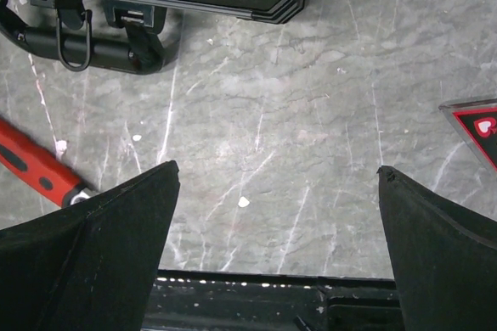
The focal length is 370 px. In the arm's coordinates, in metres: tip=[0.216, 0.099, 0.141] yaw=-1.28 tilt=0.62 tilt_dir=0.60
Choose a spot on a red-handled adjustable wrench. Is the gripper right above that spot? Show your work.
Red-handled adjustable wrench: pixel (26, 159)
Going straight down, the gripper lands at: (321, 101)
Gap right in the picture ≈ -0.259 m
Gap up in the picture ≈ -0.059 m
Picture right, in the arm's axes = (cos(yaw), sin(yaw)) = (cos(-1.28), sin(-1.28)) = (0.287, -0.958)
Picture up, in the arm's axes = (-sin(yaw), cos(yaw)) = (0.958, 0.287)
Move = gap right * picture right + gap up * picture up = -0.259 * (0.287, -0.958) + (-0.059) * (0.958, 0.287) = (-0.131, 0.231) m
New position = tip + move = (0.216, 0.099) + (-0.131, 0.231) = (0.085, 0.330) m
Distance to move = sqrt((-0.131)^2 + 0.231^2) = 0.266 m
Lined up (within 0.02 m)? 0.266 >= 0.02, so no
